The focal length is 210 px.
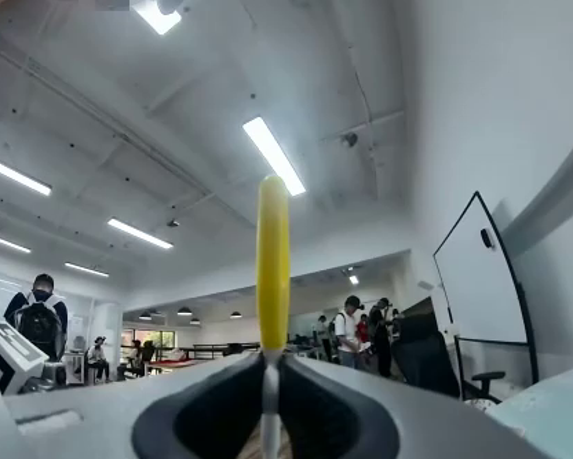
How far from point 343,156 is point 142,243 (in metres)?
5.191

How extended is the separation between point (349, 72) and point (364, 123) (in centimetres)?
59.5

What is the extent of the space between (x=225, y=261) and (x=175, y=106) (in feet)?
10.766

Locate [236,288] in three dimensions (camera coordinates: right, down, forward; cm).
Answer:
(-106.7, 125.4, 421.2)

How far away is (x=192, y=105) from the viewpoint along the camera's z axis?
2.167 metres

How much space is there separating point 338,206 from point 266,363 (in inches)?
160.13

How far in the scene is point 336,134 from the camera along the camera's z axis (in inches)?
93.23

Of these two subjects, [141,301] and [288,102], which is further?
[141,301]

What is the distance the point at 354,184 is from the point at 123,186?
4.081 metres

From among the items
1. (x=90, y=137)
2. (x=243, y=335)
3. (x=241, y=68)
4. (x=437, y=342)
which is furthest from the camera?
(x=243, y=335)

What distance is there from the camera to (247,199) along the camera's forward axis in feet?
12.384

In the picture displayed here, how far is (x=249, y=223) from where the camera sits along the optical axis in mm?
4467

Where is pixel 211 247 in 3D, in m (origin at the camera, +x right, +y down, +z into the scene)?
(-1.831, 0.419, 4.866)

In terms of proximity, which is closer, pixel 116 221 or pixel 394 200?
pixel 116 221

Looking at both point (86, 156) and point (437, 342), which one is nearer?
point (437, 342)

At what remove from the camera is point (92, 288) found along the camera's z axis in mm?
4811

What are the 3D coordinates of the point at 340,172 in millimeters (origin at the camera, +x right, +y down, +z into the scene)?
(873, -912, 3298)

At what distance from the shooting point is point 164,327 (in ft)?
18.022

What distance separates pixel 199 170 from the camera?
119.36 inches

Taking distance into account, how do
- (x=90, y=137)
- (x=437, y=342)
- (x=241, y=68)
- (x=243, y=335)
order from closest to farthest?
(x=437, y=342), (x=241, y=68), (x=90, y=137), (x=243, y=335)

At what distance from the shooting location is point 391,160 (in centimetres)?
288.6

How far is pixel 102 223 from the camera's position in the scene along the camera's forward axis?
3.830 m

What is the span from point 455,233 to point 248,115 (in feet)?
8.195
